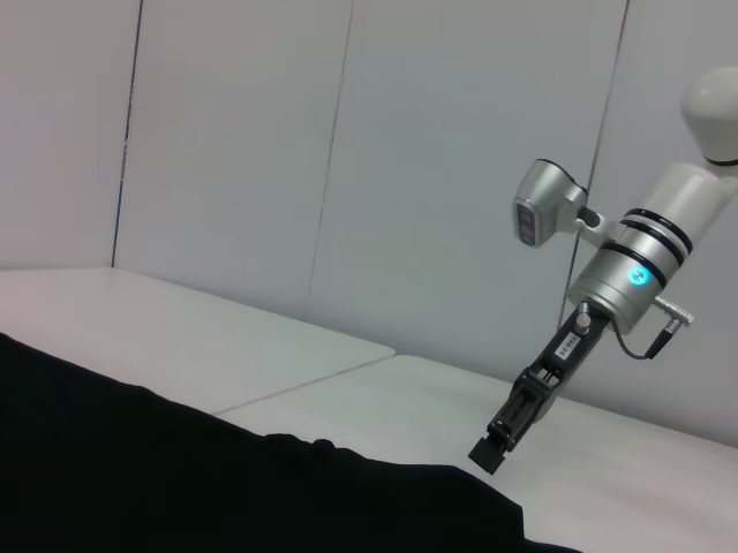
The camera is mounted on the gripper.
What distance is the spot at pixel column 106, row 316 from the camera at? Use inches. 33.9 in
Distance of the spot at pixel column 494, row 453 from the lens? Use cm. 49.5 cm
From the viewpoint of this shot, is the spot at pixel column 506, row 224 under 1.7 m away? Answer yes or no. Yes
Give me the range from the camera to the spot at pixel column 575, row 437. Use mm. 718 mm
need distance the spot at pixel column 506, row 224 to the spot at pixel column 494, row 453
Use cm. 43.8 cm
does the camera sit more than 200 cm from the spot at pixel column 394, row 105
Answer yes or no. No
